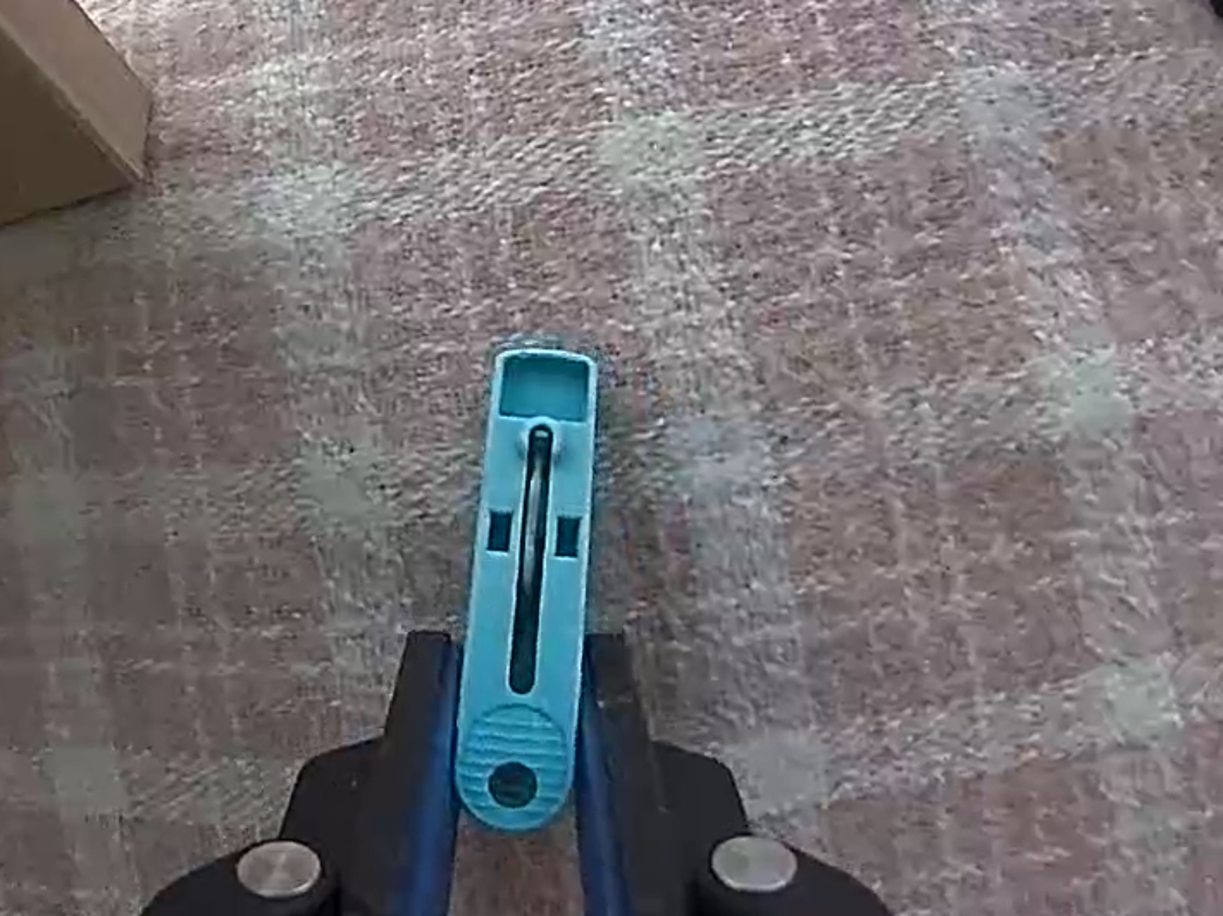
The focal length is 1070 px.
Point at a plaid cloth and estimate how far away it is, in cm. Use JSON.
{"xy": [1204, 488], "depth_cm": 11.7}
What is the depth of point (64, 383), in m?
0.15
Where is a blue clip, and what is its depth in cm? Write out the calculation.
Location: (526, 612)
Edge pixels: (508, 831), (550, 350)
Span in the image = √((550 - 508)² + (831 - 350)²) = 483 px
True span ≈ 5.6 cm
Distance = focal length · true span / span in the image = 1070 · 5.6 / 483 = 12.4 cm
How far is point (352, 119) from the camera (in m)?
0.14
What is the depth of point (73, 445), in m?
0.15
